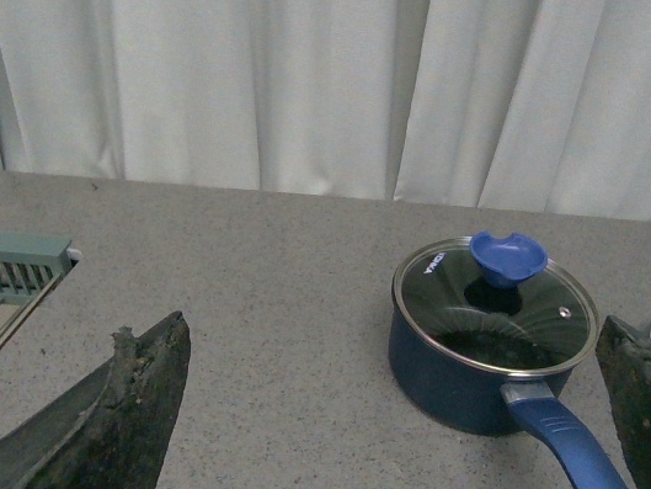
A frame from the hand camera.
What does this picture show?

It shows a gripper's view of a lidded blue pot on a speckled grey surface in front of a pale curtain.

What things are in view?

There is a blue pot with a glass lid, part of a green slatted object, a speckled grey surface, a pale curtain and two dark gripper fingers.

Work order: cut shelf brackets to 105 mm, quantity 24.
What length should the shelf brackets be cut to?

105 mm

Which of the pot @ (444, 370) and the green rack @ (7, 265) is the camera farther from?

The green rack is deeper.

Find the distance between the point at (439, 334) and the camera. [cm]

That's 37.4 centimetres.

Estimate how far from the lens the point at (127, 196) is. [cm]

That's 70.5 centimetres.

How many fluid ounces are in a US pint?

There are 16 US fluid ounces in a US pint.

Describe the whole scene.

A dark blue pot with a glass lid sits on the right side of a speckled grey surface, its handle pointing toward the camera. Part of a green slatted object shows at the left edge, and a pale curtain hangs behind. Two dark, rough gripper fingers reach in from the lower left and the right.

